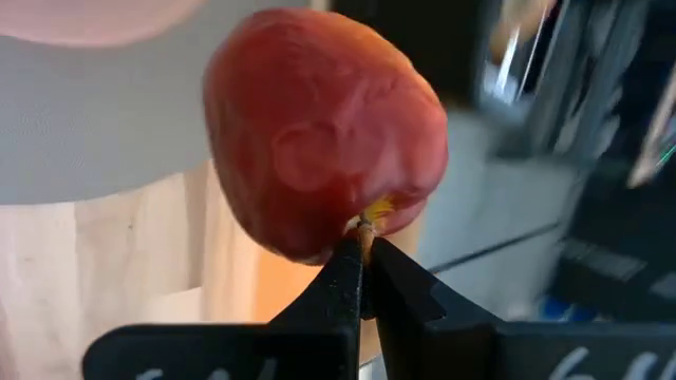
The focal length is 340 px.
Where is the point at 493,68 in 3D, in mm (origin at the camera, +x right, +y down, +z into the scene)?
(122, -95, 260)

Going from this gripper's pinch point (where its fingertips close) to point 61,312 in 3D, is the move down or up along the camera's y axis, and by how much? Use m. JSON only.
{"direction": "down", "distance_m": 0.075}

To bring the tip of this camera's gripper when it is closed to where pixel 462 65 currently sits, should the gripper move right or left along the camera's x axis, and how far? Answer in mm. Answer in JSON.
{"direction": "right", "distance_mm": 80}

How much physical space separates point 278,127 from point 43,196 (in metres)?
0.225

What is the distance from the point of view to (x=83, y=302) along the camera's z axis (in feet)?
0.882

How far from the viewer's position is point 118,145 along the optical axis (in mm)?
250

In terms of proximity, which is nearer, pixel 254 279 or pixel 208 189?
pixel 208 189

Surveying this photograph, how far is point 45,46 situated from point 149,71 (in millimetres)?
58

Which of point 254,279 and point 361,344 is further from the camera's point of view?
point 361,344

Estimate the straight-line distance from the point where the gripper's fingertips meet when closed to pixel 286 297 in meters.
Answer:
0.301

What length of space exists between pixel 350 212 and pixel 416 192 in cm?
2.3

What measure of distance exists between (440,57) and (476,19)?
3.3 cm

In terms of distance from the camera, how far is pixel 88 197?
0.247 metres

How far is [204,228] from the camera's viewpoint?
0.319m

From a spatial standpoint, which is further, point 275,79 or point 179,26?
point 179,26

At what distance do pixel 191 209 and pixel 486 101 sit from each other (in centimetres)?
26.3

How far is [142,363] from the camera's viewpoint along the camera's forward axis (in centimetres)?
3.5

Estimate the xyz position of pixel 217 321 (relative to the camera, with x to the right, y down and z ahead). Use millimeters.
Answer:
(-126, 138, 362)

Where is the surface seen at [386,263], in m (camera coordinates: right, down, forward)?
(0.013, 0.018, 0.086)

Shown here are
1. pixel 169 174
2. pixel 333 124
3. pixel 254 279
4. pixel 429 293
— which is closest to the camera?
pixel 429 293

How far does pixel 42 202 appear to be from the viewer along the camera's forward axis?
231 mm

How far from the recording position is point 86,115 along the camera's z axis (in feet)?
0.760

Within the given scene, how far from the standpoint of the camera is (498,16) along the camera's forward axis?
245 mm

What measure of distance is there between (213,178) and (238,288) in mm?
129

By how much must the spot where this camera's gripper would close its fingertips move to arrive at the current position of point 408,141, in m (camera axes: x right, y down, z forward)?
(0.011, -0.033, -0.010)

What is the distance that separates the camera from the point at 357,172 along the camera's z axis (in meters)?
0.096

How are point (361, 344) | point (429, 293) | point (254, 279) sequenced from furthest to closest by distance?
point (361, 344)
point (254, 279)
point (429, 293)
